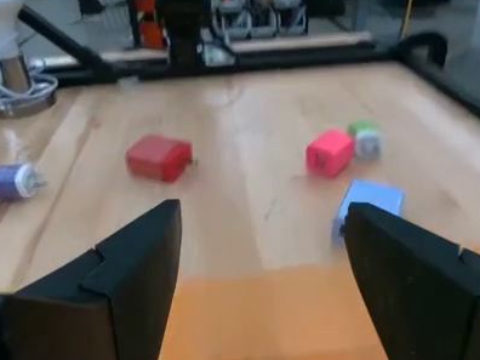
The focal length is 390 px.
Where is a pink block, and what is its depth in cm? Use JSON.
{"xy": [331, 149], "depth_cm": 38.1}
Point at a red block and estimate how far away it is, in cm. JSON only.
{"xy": [158, 156], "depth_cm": 39.5}
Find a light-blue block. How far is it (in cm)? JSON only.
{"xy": [371, 193], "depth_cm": 32.4}
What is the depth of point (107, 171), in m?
0.426
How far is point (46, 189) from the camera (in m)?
0.403
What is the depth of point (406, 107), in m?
0.520
